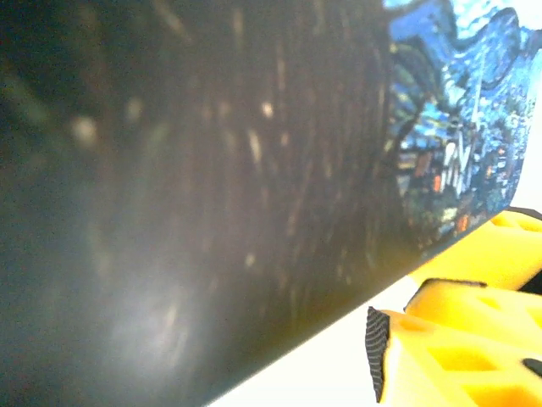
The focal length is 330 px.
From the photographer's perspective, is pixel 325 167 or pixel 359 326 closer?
pixel 325 167

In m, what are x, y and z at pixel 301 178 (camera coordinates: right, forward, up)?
(0.006, 0.064, 0.004)

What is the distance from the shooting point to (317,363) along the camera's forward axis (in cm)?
19.0

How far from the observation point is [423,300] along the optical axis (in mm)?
88

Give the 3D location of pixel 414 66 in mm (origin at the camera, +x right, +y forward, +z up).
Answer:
(33, 76, 31)

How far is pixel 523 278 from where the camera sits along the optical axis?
0.401 ft

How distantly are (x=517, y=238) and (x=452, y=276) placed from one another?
0.084 feet

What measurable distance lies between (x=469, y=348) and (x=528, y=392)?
1.3 centimetres

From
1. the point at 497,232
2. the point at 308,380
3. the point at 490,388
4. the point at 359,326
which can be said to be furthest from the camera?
the point at 359,326

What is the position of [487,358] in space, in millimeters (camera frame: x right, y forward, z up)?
(43, 66, -31)

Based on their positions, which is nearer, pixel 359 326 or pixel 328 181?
pixel 328 181

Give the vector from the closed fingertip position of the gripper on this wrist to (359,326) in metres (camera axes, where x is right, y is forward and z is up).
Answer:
(0.056, 0.123, -0.047)

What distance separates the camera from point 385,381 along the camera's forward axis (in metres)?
0.087

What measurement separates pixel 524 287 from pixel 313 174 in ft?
0.365

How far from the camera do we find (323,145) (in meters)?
0.065

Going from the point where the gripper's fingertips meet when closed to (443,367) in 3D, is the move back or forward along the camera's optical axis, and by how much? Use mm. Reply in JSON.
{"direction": "back", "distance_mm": 30}

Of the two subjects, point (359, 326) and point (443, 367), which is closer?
point (443, 367)

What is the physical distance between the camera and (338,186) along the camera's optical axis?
7.0 centimetres

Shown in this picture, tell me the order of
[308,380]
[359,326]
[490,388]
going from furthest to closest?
1. [359,326]
2. [308,380]
3. [490,388]

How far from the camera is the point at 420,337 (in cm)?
7.2

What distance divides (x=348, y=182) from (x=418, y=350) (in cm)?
3.7

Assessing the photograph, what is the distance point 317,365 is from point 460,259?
0.354 ft

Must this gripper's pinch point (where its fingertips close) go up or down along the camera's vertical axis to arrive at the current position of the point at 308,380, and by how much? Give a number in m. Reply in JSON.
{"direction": "down", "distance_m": 0.067}

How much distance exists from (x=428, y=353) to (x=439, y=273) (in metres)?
0.069

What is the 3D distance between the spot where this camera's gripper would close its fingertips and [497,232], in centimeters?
8.6

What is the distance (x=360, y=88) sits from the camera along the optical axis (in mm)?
68

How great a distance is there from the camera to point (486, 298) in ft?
0.274
